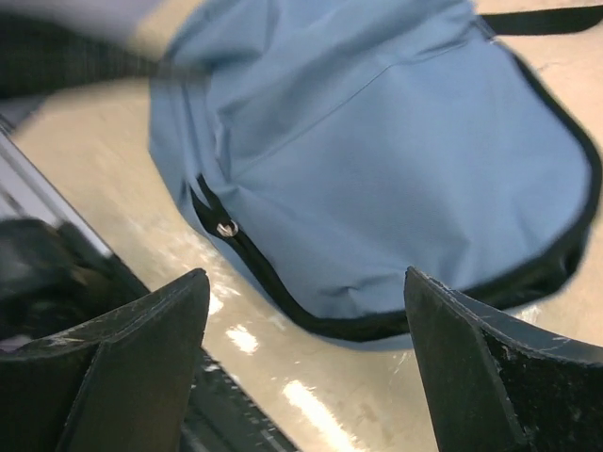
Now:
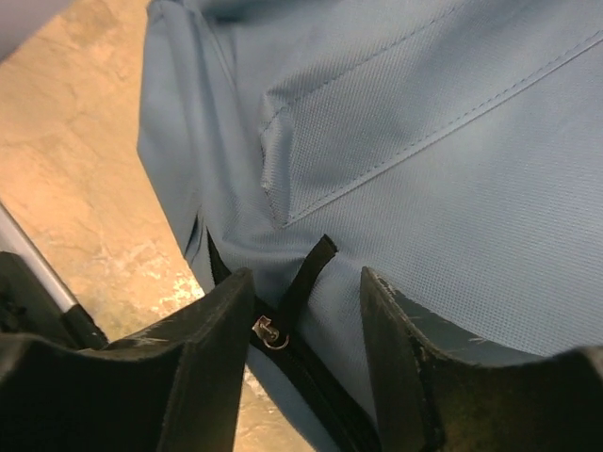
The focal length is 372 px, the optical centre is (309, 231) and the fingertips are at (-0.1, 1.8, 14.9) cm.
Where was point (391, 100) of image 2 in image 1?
[276, 114]
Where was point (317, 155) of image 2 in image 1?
[242, 142]
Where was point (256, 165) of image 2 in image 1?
[216, 149]
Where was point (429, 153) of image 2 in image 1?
[297, 140]
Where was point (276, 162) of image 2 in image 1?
[222, 145]
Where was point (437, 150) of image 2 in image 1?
[300, 138]
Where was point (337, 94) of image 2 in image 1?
[251, 111]
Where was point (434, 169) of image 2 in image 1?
[301, 148]
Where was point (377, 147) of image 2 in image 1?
[271, 138]
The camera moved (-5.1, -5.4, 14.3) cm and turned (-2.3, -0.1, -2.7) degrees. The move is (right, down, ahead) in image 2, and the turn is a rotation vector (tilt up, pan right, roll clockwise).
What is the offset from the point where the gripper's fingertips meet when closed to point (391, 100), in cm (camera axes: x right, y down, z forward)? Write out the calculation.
In image 1: (276, 114)
Lens distortion: small
Without the rotation = (276, 114) rotated by (2.3, 0.1, 2.7) degrees = (282, 96)
Disparity in x = 282 - 391 = -109 px
Pixels from centre = 282 - 309 = -27 px
Depth = (focal length · move right - pixels from centre · move ahead) / disparity = (372 · (-5.1) - (-27) · 14.3) / (-109) = (-1897.2 - (-386.1)) / (-109) = -1511.1 / (-109) = 13.9 cm
Right of the camera = (x - centre x) · depth / focal length = (391 - 309) · 13.9 / 372 = 3.1 cm
Down from the camera = (y - centre y) · depth / focal length = (100 - 231) · 13.9 / 372 = -4.9 cm
From the fingertips = (right, down, depth) - fingertips = (3.1, -4.9, 13.9) - (-0.1, 1.8, 14.9) = (3.2, -6.7, -1.0) cm
Between the fingers? no
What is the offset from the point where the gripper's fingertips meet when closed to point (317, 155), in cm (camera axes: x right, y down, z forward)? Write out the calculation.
In image 1: (242, 142)
Lens distortion: small
Without the rotation = (242, 142) rotated by (2.3, 0.1, 2.7) degrees = (247, 123)
Disparity in x = 247 - 317 = -70 px
Pixels from centre = 247 - 309 = -62 px
Depth = (focal length · move right - pixels from centre · move ahead) / disparity = (372 · (-5.1) - (-62) · 14.3) / (-70) = (-1897.2 - (-886.6)) / (-70) = -1010.6 / (-70) = 14.4 cm
Right of the camera = (x - centre x) · depth / focal length = (317 - 309) · 14.4 / 372 = 0.3 cm
Down from the camera = (y - centre y) · depth / focal length = (155 - 231) · 14.4 / 372 = -2.9 cm
From the fingertips = (right, down, depth) - fingertips = (0.3, -2.9, 14.4) - (-0.1, 1.8, 14.9) = (0.4, -4.7, -0.5) cm
Between the fingers? no
